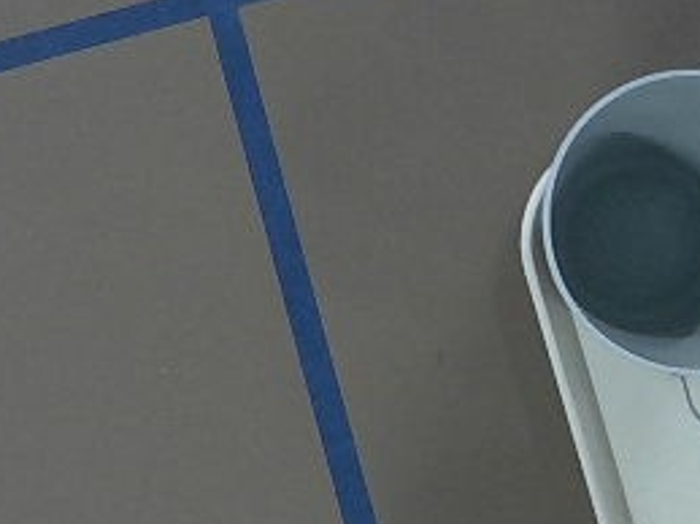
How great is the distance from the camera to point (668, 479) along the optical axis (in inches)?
15.45

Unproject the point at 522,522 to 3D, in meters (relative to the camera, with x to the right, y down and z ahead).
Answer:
(0.054, 0.081, 0.396)

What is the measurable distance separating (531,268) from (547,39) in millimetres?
75

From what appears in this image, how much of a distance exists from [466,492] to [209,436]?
83 mm

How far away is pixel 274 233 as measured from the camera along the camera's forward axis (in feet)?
1.323

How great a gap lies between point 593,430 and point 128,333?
0.150 metres

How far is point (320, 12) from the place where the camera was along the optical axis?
0.405 metres

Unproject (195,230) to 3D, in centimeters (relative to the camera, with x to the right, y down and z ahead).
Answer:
(-4.9, -1.0, 40.4)

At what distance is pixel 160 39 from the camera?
16.03 inches

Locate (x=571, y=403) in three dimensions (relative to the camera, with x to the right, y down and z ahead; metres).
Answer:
(0.069, 0.044, 0.392)

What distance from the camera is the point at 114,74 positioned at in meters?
0.407

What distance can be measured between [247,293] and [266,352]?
2.0 cm

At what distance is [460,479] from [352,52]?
0.460ft

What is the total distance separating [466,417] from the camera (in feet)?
1.306

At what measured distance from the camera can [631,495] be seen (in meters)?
0.393

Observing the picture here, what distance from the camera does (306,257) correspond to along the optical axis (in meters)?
0.402

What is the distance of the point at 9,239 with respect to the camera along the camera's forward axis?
407 mm

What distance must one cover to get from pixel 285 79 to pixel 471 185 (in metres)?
0.069
